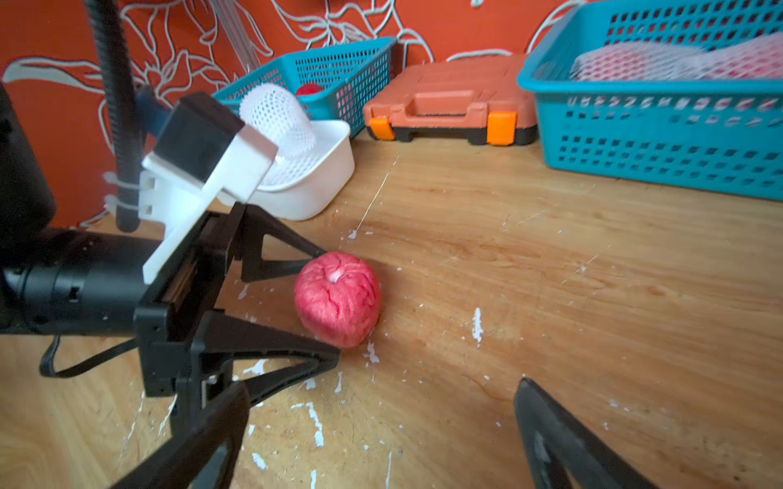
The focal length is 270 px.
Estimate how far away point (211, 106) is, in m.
0.142
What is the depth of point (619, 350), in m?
0.191
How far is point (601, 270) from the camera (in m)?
0.233
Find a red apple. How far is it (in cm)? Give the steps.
Location: (338, 287)
Edge pixels: (302, 269), (374, 325)
Size in the image = √((374 − 302)² + (325 − 269)²) = 91 px
True size ≈ 7.2 cm
Distance from the camera = focal length × true size / size in the image = 270 × 7.2 / 91 = 21.4 cm
